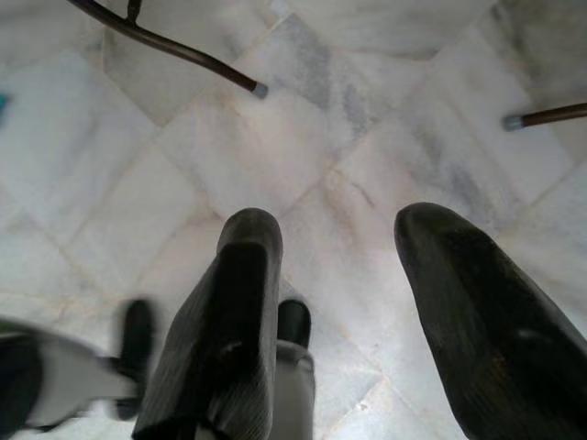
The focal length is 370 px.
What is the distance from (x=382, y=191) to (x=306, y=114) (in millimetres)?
196

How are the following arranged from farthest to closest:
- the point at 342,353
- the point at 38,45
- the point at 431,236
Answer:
the point at 38,45, the point at 342,353, the point at 431,236

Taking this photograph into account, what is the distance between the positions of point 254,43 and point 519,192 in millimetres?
552

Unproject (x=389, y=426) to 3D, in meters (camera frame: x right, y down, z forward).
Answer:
(0.158, 0.347, 0.615)

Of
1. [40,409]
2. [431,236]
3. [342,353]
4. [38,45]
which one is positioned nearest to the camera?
[431,236]

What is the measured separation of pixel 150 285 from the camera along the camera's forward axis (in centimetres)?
66.4

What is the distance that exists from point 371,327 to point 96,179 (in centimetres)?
56.5

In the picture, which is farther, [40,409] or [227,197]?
[227,197]

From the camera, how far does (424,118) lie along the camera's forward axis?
669 mm

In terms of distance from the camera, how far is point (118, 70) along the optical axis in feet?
2.370

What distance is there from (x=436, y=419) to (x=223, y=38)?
0.776 meters

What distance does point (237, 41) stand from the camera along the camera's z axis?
0.712m

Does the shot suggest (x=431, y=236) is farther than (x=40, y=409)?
No

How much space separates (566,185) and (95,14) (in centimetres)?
79.9

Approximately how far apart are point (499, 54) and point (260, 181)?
0.501 meters

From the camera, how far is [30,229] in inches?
27.25

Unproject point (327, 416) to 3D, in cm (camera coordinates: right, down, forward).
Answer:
(5.7, 33.6, 62.5)

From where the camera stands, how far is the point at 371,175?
2.169 ft

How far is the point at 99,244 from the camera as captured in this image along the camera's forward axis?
67.9 centimetres

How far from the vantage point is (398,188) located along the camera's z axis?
655 millimetres

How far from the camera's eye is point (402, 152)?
0.663m

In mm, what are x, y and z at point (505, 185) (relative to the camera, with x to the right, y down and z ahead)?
(368, -54, 645)

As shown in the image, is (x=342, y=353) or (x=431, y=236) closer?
(x=431, y=236)
